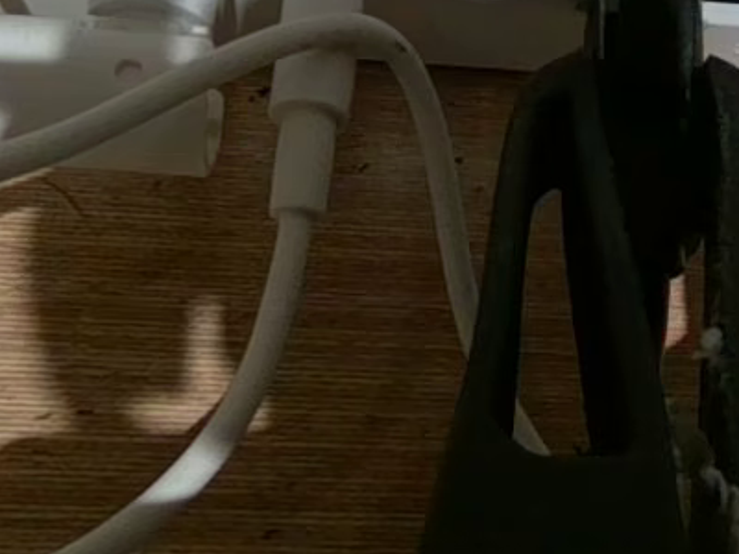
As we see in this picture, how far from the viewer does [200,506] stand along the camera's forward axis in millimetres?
127

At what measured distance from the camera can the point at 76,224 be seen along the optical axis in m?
0.137

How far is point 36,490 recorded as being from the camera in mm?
128

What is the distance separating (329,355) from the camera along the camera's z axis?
0.132 m

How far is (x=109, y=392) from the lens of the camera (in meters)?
0.131

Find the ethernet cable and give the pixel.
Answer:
(632, 6)

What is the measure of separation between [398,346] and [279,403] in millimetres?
14

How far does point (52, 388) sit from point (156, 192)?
0.93 inches

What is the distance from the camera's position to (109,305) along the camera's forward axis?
0.440 ft

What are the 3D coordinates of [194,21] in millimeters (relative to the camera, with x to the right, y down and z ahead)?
(-17, -25, 120)

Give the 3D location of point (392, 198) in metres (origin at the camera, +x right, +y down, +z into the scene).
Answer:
(0.003, -0.009, 0.139)

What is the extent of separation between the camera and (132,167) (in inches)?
4.66

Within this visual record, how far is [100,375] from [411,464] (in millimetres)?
33

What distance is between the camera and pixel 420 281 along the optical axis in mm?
135
